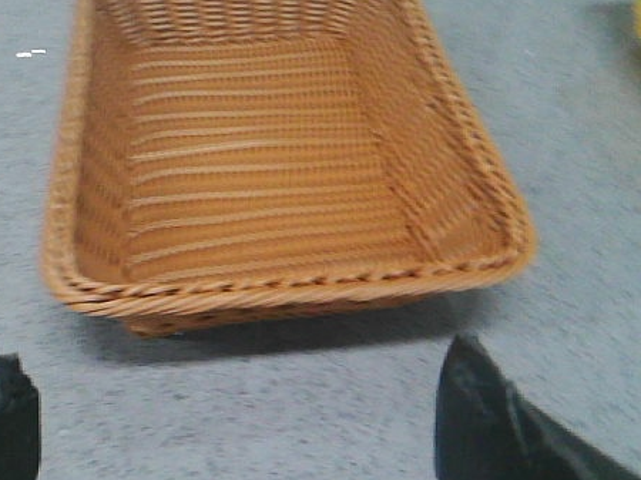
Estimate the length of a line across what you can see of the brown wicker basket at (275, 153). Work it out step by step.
Actual size ≈ 24.0 cm
Edge pixels: (55, 158), (471, 106)
Size in the image = sqrt((471 - 55)^2 + (158 - 106)^2) = 419 px
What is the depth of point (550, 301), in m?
0.401
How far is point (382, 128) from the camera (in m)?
0.472
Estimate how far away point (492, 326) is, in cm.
38.8
